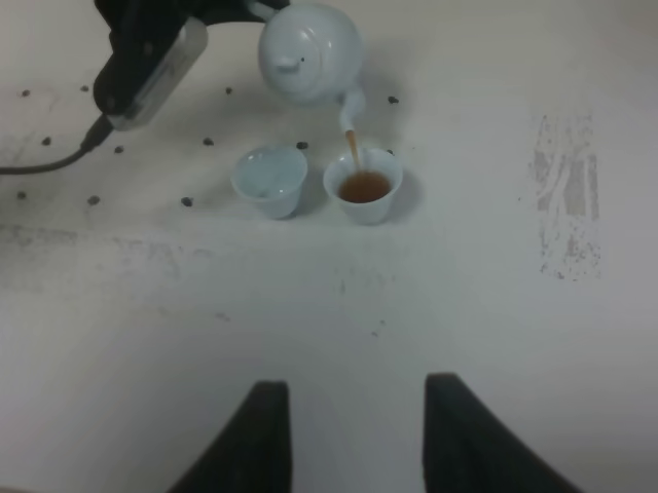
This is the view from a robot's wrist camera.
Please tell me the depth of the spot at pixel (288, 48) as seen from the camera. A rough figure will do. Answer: 414 millimetres, roughly.
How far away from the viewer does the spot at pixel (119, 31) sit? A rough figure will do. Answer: It's 383 millimetres away.
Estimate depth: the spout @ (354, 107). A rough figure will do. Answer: Depth: 484 millimetres.
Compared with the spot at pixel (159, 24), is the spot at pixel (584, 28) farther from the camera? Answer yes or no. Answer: Yes
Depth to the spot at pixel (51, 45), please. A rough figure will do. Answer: It's 701 millimetres away.
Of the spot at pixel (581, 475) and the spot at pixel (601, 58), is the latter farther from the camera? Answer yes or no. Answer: Yes
